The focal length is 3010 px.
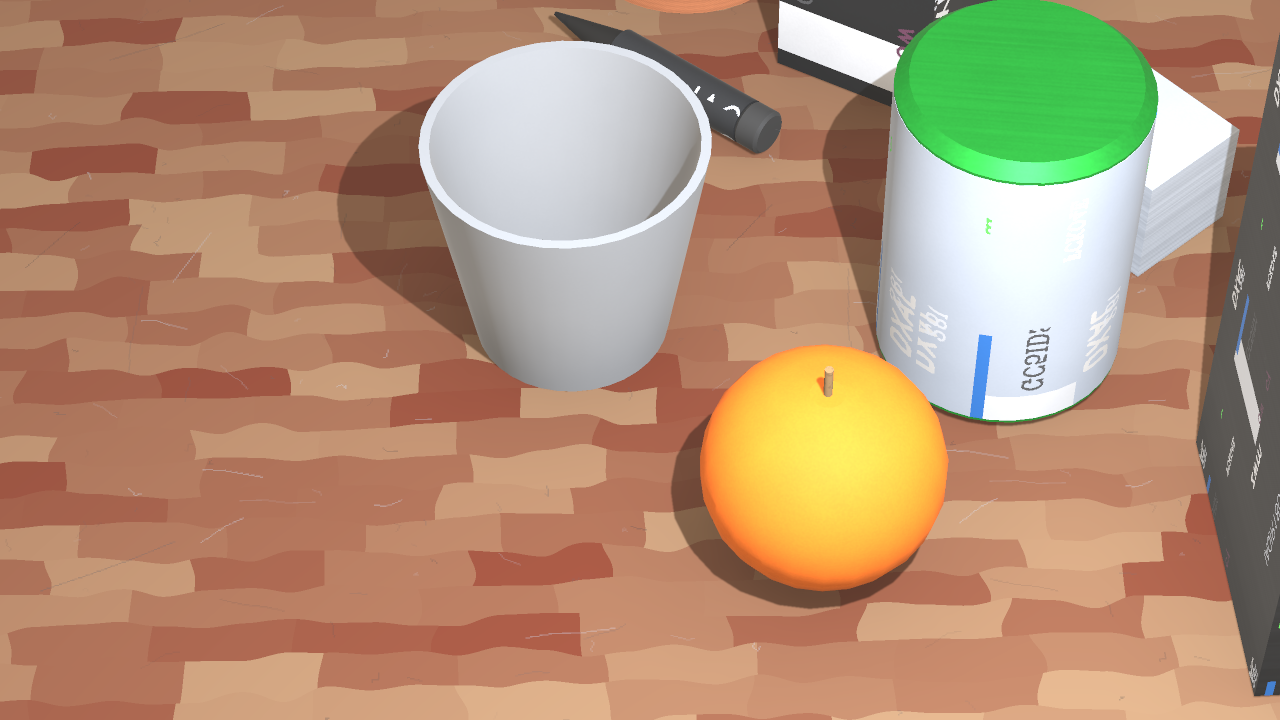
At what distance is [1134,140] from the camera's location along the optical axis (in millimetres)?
829

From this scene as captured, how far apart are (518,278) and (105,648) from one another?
0.516ft

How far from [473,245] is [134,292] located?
137 millimetres

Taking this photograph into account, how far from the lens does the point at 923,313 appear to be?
87.7 cm

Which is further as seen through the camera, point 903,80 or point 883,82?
point 883,82

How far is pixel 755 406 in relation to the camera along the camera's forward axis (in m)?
0.830

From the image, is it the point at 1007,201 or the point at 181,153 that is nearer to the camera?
the point at 1007,201

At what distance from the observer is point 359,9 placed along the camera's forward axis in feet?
3.362

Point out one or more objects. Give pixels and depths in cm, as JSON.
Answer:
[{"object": "marker", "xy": [712, 91], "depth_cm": 97.6}]

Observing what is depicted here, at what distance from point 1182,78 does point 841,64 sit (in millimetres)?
114

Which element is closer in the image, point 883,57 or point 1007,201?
point 1007,201

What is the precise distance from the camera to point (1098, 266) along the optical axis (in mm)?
856

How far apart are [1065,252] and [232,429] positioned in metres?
0.254

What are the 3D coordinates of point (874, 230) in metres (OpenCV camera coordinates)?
(0.074, -0.041, 0.955)

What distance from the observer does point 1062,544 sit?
872 millimetres

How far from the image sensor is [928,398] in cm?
90.1

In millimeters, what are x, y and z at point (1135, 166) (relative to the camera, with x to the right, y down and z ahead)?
(138, -54, 835)

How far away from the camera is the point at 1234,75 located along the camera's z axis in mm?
999
